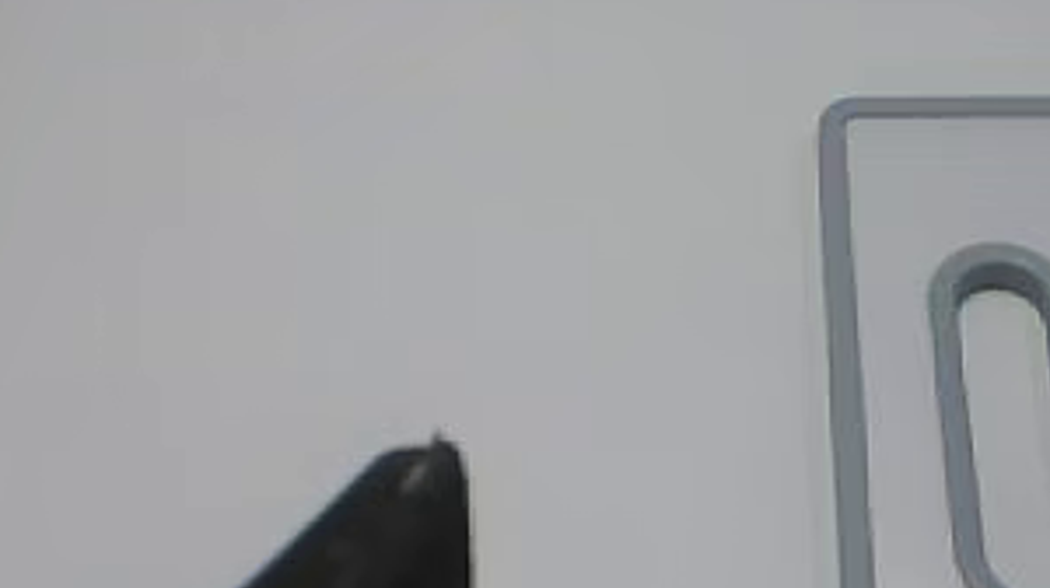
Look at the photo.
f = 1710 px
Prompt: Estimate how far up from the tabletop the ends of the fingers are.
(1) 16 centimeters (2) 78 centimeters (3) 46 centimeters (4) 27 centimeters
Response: (4) 27 centimeters

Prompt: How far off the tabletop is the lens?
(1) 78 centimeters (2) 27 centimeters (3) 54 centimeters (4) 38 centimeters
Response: (4) 38 centimeters

